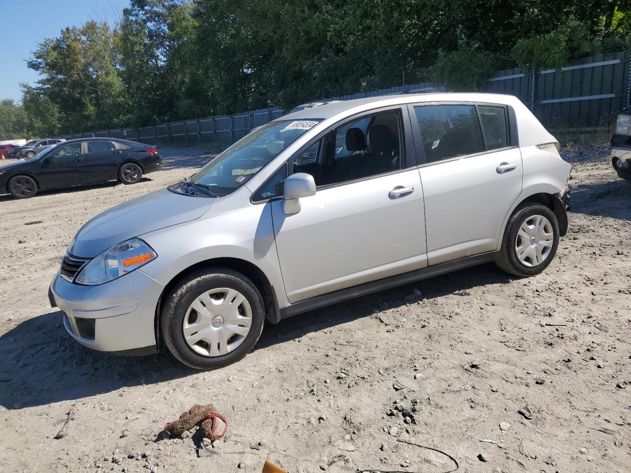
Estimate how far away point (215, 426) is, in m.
3.04
